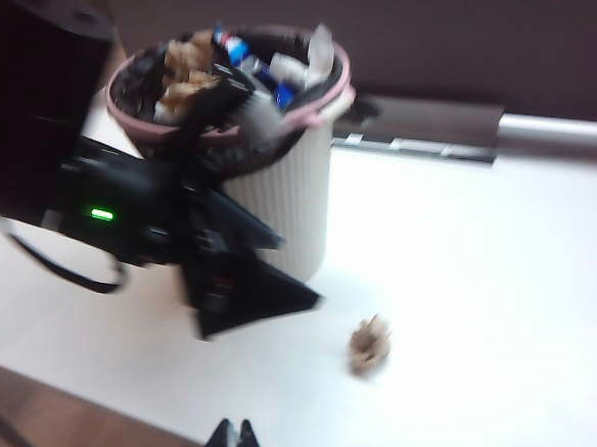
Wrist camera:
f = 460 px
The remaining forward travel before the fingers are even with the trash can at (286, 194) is 37 cm.
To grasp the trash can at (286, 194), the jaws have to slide right.
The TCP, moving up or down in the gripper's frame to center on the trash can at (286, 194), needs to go 12 cm down.
